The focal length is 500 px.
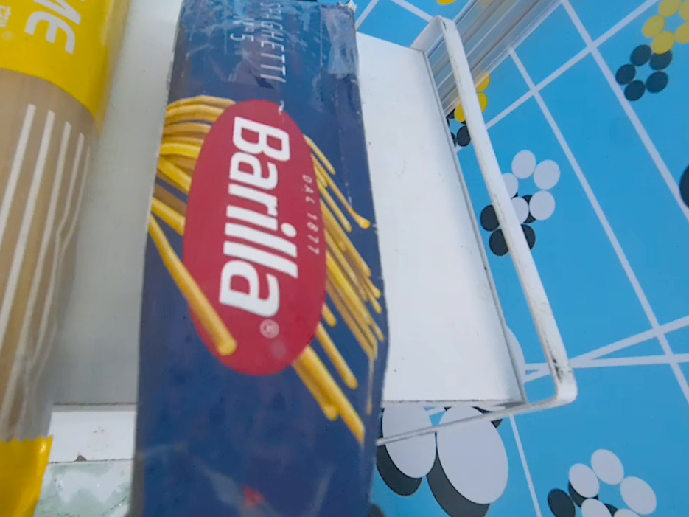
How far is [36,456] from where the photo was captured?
0.337 feet

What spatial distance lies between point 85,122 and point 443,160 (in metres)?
0.190

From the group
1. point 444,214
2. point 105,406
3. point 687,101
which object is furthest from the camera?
point 687,101

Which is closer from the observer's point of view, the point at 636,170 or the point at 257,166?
the point at 257,166

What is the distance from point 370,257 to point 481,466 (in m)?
0.423

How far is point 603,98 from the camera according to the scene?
0.383m

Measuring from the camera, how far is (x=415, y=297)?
0.231 m

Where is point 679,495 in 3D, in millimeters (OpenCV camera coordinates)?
(197, 136, 348)

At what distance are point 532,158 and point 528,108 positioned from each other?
38mm

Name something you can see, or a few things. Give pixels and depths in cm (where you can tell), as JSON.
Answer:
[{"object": "Barilla box", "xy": [256, 234]}, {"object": "white shelf", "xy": [443, 248], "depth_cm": 25.3}]

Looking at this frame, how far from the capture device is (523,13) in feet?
1.332

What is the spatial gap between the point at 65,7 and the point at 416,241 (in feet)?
0.568

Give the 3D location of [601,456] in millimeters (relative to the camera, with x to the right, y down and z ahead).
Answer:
(172, 129, 386)

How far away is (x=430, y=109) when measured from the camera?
294 millimetres

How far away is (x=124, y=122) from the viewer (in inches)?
7.27

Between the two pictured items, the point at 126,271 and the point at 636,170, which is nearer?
the point at 126,271

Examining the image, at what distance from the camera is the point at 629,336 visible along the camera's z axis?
371 mm

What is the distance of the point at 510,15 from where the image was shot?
1.322ft
